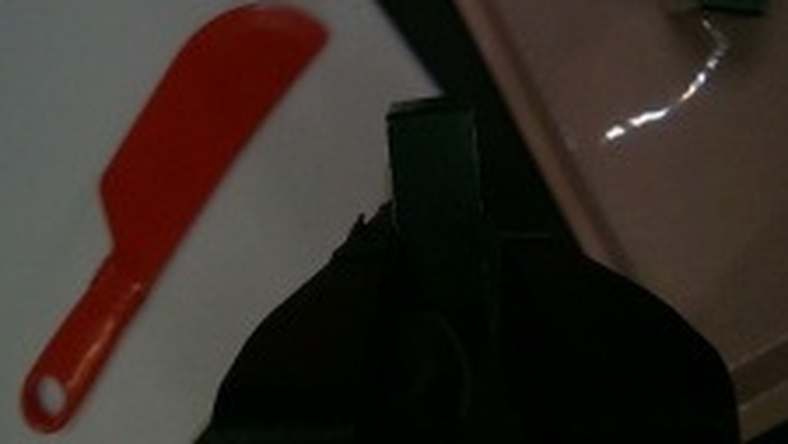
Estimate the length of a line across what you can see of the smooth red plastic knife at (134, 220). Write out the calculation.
Physical size ≈ 18.2 cm
Opposite edges: (24, 384), (280, 4)
Apparent size = √((280 − 24)² + (384 − 4)²) = 458 px
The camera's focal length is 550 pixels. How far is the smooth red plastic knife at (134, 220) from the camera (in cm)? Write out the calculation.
Depth = focal length × physical size ÷ apparent size = 550 × 18.2 ÷ 458 = 21.9 cm
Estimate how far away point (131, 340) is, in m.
0.243
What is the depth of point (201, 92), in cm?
22.0
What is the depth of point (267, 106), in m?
0.219
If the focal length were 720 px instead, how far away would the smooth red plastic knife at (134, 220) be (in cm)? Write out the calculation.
Depth = focal length × physical size ÷ apparent size = 720 × 18.2 ÷ 458 = 28.6 cm
